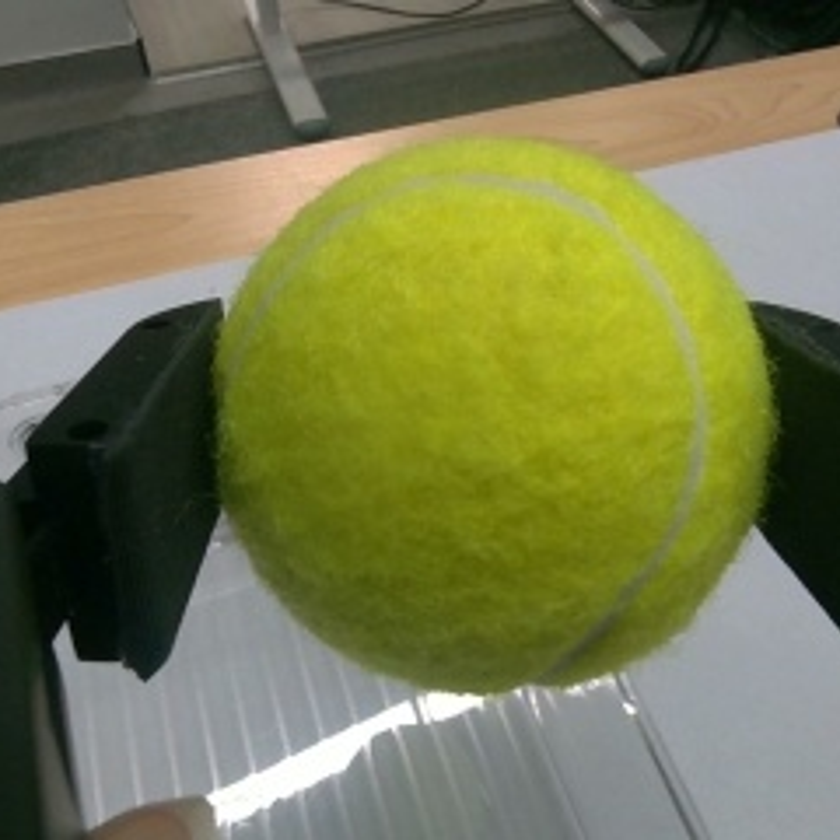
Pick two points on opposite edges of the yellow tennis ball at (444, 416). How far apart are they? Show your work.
Real size ≈ 6.7 cm
Opposite edges: (220, 425), (772, 403)
Size in the image = √((772 - 220)² + (425 - 403)²) = 552 px
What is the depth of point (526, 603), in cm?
8.3
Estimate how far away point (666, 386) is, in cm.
8.0
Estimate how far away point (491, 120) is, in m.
0.442
